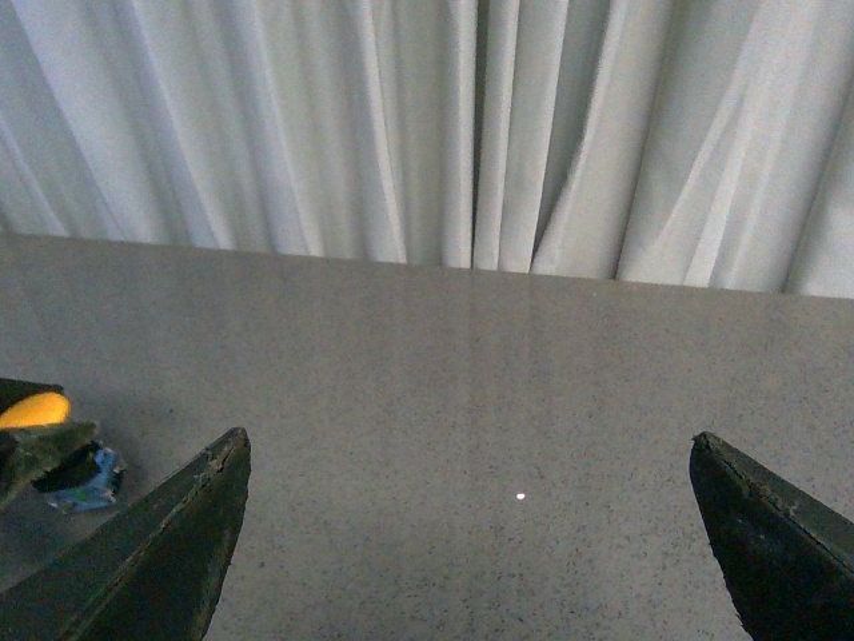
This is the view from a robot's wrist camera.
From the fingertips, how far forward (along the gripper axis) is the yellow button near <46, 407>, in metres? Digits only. 0.172
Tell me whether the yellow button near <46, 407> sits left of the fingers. yes
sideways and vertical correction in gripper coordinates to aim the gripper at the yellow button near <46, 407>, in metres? 0.237 to the left; 0.130 down
